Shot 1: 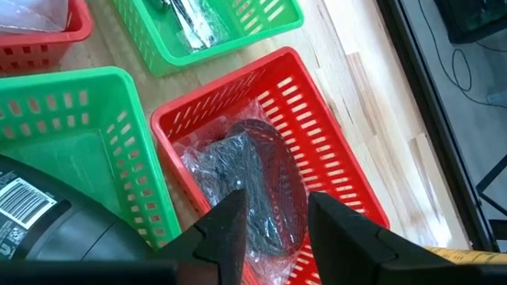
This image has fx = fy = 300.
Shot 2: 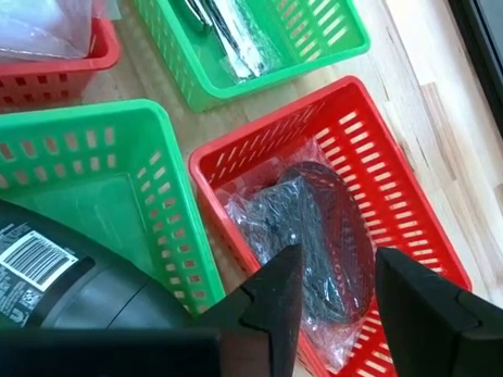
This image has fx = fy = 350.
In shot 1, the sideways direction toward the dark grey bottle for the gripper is left.
